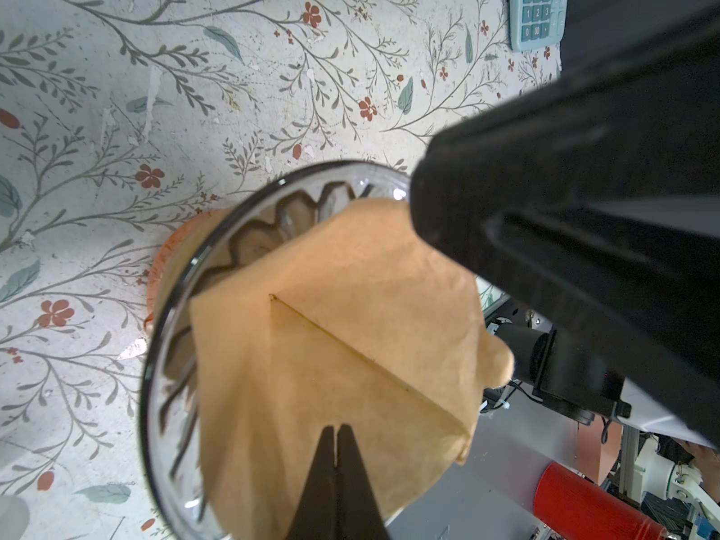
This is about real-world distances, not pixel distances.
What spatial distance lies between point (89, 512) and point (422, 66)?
1.368 feet

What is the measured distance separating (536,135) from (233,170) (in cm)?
20.3

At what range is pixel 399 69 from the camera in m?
0.283

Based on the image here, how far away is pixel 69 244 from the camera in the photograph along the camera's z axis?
15.5cm

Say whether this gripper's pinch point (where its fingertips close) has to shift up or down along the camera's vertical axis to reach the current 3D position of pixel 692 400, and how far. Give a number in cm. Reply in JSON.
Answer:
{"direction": "up", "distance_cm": 3.3}

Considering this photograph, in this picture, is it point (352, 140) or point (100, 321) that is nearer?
point (100, 321)

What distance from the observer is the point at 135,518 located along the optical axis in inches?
7.52

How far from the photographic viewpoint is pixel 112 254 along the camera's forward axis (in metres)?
0.168

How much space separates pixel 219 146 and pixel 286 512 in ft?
0.643

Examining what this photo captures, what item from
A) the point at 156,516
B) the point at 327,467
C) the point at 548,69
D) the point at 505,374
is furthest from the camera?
the point at 548,69

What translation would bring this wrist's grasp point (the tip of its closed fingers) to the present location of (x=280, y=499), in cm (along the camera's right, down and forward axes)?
(-1.3, 0.6, -1.4)

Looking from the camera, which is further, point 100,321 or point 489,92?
point 489,92

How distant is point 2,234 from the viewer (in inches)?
5.47

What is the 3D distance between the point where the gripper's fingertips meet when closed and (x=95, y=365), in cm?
16.7

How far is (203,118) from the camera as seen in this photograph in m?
0.189

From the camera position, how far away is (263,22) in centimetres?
20.5

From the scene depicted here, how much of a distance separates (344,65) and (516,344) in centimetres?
34.1

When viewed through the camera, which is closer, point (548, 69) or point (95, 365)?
point (95, 365)

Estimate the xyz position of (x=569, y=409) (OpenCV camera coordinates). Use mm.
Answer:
(213, 134, 330)

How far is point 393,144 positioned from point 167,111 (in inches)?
7.43

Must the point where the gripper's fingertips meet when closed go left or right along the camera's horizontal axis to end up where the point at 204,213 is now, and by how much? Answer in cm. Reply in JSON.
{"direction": "left", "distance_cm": 9.6}

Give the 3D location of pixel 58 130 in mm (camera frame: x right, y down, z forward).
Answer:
(-160, -69, 147)

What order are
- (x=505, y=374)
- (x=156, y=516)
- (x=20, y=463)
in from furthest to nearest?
(x=156, y=516), (x=20, y=463), (x=505, y=374)

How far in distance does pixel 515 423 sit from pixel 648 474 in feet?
2.801

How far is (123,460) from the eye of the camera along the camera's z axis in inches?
7.20

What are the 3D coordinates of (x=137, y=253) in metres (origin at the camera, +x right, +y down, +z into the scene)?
(-0.137, -0.010, 0.175)

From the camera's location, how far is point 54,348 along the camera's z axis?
6.15 inches
